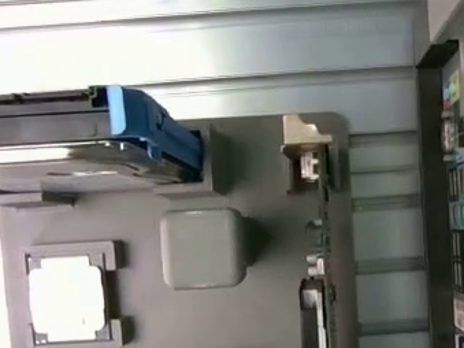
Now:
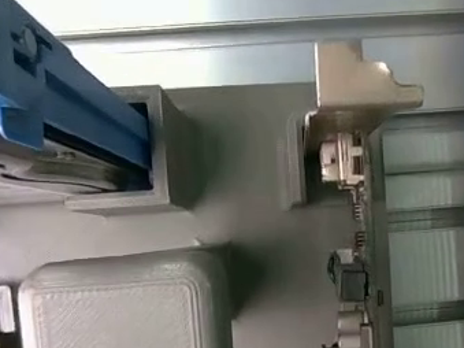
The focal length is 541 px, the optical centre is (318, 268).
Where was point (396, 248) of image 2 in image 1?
[360, 222]
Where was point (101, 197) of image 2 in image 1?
[174, 186]
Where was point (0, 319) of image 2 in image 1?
[106, 262]
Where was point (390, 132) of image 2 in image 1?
[355, 145]
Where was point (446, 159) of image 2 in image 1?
[392, 163]
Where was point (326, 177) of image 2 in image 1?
[302, 175]
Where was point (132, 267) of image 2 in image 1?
[204, 211]
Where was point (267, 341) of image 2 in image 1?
[272, 281]
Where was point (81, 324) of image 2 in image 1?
[185, 232]
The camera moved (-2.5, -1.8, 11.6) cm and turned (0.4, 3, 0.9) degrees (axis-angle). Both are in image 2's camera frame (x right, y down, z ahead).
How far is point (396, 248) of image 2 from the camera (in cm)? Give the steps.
Same point in image 1: (360, 222)
Lens distortion: small
With the camera's turn undone = (360, 222) rotated by (-0.4, -3, -0.9) degrees = (331, 225)
Shift in x = 331 − 396 = -65 px
Pixels from centre = 331 − 318 = 13 px
Depth = (focal length × move right − pixels from centre × move ahead) ÷ shift = (541 × (-2.5) − 13 × 11.6) ÷ (-65) = (-1352.5 − 150.8) ÷ (-65) = -1503.3 ÷ (-65) = 23.1 cm
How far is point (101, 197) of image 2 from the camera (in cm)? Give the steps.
Same point in image 1: (174, 186)
Lens distortion: small
With the camera's turn undone = (174, 186) rotated by (-0.4, -3, -0.9) degrees = (142, 191)
Shift in x = 142 − 101 = 41 px
Pixels from centre = 142 − 318 = -176 px
Depth = (focal length × move right − pixels from centre × move ahead) ÷ shift = (541 × (-2.5) − (-176) × 11.6) ÷ 41 = (-1352.5 − (-2041.6)) ÷ 41 = 689.1 ÷ 41 = 16.8 cm
